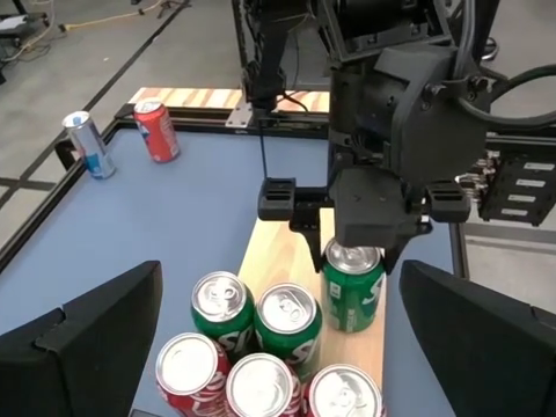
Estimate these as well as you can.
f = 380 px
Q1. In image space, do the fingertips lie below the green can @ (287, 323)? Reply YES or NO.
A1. NO.

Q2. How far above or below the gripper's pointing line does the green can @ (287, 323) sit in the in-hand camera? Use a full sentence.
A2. Aligning the fingers with the green can @ (287, 323), as seen in the wrist camera, takes a vertical move of 153mm down.

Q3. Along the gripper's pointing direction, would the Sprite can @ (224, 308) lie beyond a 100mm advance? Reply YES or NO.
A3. YES.

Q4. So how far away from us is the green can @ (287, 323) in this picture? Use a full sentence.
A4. The distance from the camera to the green can @ (287, 323) is 337mm.

